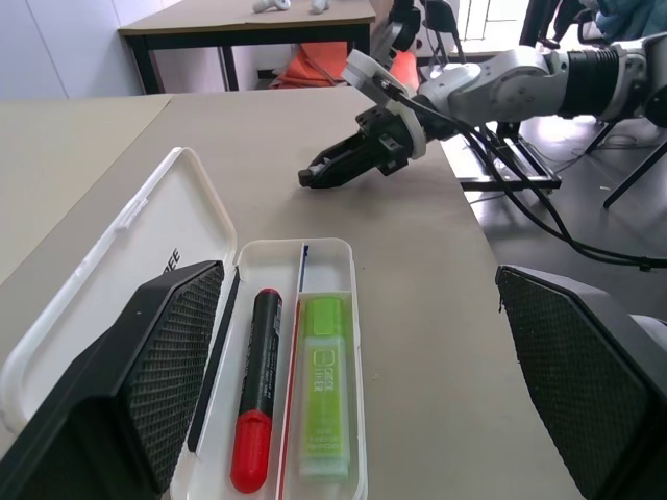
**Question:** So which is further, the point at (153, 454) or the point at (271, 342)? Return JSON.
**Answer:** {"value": "point at (271, 342)"}

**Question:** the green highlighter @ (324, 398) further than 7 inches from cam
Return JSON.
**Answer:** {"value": true}

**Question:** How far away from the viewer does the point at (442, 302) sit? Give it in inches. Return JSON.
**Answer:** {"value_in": 10.8}

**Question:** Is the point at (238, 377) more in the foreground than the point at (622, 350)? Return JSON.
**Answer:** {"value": false}

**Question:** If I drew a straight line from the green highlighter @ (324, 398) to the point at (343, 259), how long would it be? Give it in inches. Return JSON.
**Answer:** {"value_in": 4.8}

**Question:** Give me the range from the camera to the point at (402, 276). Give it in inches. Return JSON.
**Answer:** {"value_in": 11.7}

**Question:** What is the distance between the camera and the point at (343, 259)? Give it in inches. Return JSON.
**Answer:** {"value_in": 12.3}

